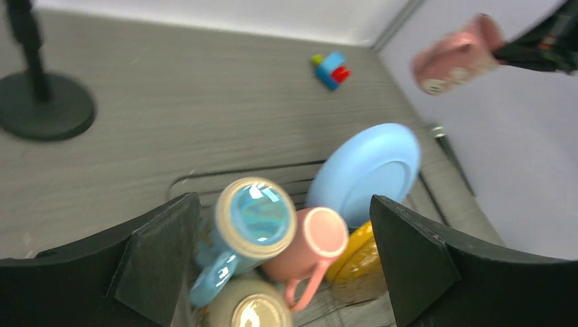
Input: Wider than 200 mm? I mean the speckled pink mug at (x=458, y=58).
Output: no
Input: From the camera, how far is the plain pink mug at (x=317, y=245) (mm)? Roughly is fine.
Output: 314 mm
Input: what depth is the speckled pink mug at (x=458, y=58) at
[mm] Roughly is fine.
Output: 455 mm
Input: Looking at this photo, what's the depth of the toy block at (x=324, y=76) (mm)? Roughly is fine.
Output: 684 mm
